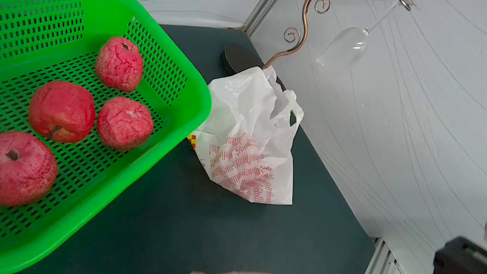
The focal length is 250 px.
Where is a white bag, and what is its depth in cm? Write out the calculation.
Pixel: (243, 138)
Endpoints: (237, 194), (254, 67)
Apparent size = √((254 - 237)² + (194 - 67)²) = 128 px
Real size ≈ 24.7 cm
Depth = focal length × real size / apparent size = 250 × 24.7 / 128 = 48.2 cm
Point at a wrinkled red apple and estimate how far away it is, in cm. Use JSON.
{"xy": [13, 164], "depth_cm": 24.8}
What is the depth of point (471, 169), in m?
0.560
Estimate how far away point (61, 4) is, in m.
0.345
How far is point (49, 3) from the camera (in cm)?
33.2
